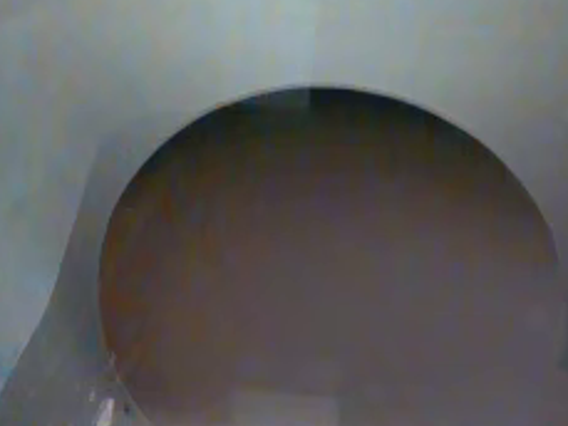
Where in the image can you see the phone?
(355, 159)

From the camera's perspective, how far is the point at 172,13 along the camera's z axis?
7.1 centimetres

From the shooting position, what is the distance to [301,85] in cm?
7.2

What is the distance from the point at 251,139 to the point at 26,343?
0.032 m

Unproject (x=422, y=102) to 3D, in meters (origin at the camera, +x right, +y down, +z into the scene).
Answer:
(0.012, -0.010, 0.071)

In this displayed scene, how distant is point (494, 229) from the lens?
74 mm

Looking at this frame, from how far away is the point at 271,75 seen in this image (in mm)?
72

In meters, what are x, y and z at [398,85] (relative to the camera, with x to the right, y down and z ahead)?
(0.010, -0.011, 0.071)

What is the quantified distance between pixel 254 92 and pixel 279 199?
0.010m

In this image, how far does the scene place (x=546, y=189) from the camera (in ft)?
0.238

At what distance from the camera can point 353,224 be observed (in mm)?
76

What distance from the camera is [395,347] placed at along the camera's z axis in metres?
0.079

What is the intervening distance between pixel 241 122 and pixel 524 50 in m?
0.026

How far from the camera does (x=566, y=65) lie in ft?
0.226

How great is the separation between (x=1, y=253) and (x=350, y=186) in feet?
0.114
